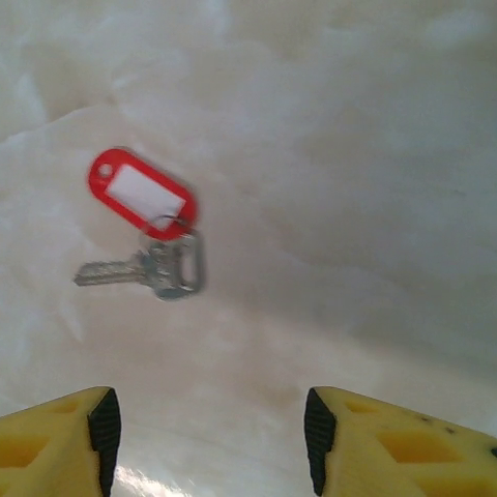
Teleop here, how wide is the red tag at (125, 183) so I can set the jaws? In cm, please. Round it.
2 cm
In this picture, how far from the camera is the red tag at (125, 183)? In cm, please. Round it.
16 cm
